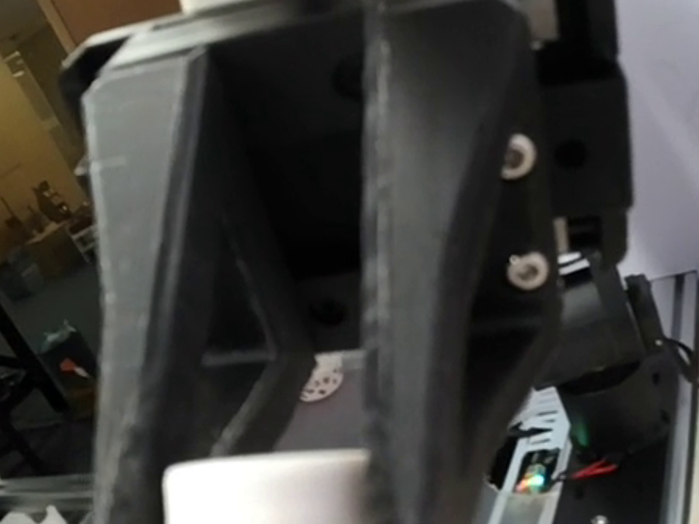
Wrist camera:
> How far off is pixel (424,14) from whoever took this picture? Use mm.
109 mm
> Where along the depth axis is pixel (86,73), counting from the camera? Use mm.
143 mm
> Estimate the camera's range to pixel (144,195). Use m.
0.107 m
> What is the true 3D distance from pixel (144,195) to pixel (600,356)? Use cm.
39.7 cm
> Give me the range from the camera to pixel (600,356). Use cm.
45.7 cm
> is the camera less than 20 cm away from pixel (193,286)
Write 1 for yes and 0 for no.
1
